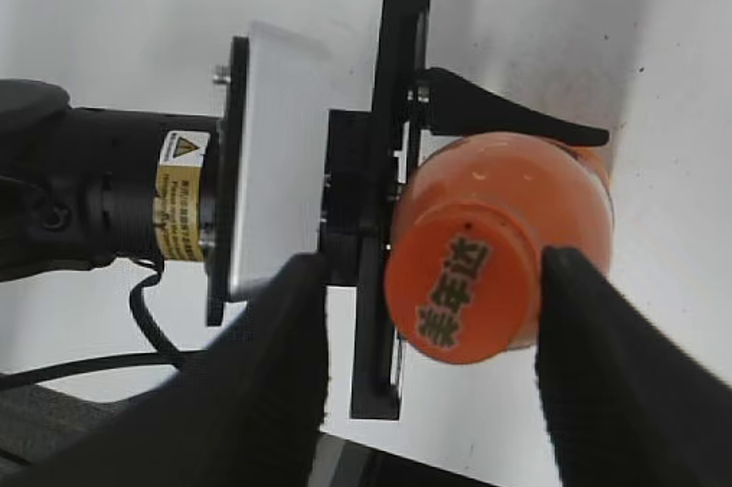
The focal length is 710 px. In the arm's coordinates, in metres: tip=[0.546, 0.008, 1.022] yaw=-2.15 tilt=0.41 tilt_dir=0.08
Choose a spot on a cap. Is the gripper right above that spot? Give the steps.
Cap: pixel (458, 288)
Going straight down, the gripper lands at: (452, 279)
Offset right in the image ≈ 0.001 m
Offset up in the image ≈ -0.002 m
Image right, in the arm's axes = (cos(yaw), sin(yaw)) = (cos(-2.15), sin(-2.15)) = (-0.547, -0.837)
Image up, in the arm's axes = (-sin(yaw), cos(yaw)) = (0.837, -0.547)
Move = offset right · image right + offset up · image up = 0.001 · (-0.547, -0.837) + (-0.002) · (0.837, -0.547) = (-0.002, 0.000) m
Goal = tip + move = (0.546, 0.008) + (-0.002, 0.000) = (0.544, 0.008) m
Length of the move = √((-0.002)² + 0.000²) = 0.002 m
Lined up (within 0.02 m)? 0.002 < 0.02, so yes
